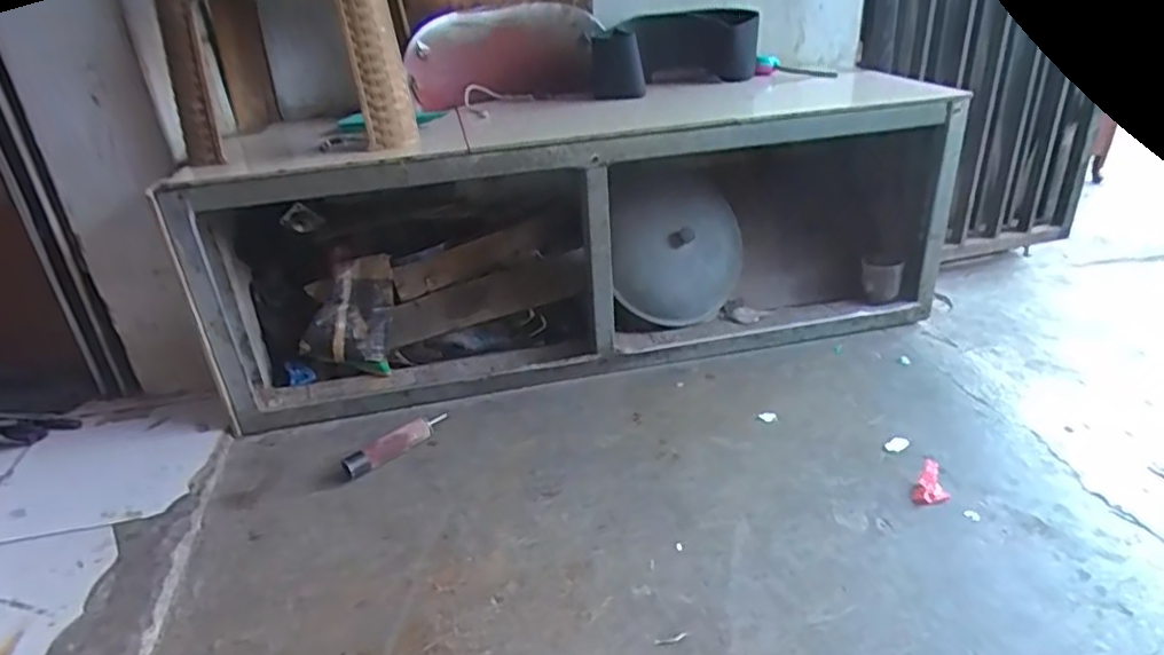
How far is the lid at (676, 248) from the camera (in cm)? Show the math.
Edge pixels: (676, 169), (676, 328)
Physical size across the line of sight ~ 27.5 cm
Size in pixels = 328 - 169 = 159 px
Focal length ~ 680 px
Distance from the camera = focal length * physical size / size in pixels = 680 * 27.5 / 159 = 117.6 cm
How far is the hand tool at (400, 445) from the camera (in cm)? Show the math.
Edge pixels: (344, 471), (448, 414)
Physical size across the line of sight ~ 17.5 cm
Size in pixels = sqrt((448 - 344)**2 + (471 - 414)**2) = 119 px
Distance from the camera = focal length * physical size / size in pixels = 680 * 17.5 / 119 = 100.0 cm
